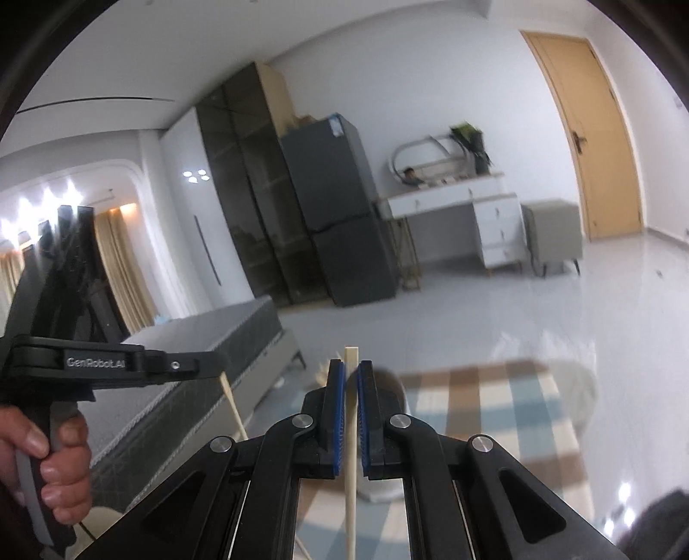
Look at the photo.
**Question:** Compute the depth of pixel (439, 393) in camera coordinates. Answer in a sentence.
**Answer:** The camera is separated from pixel (439, 393) by 19.3 in.

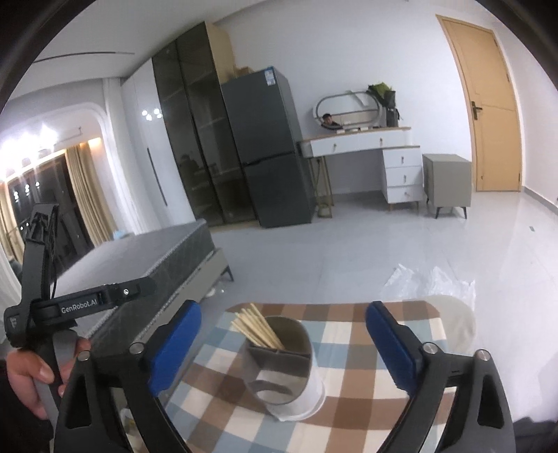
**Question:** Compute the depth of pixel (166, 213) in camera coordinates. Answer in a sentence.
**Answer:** The camera is separated from pixel (166, 213) by 94.1 in.

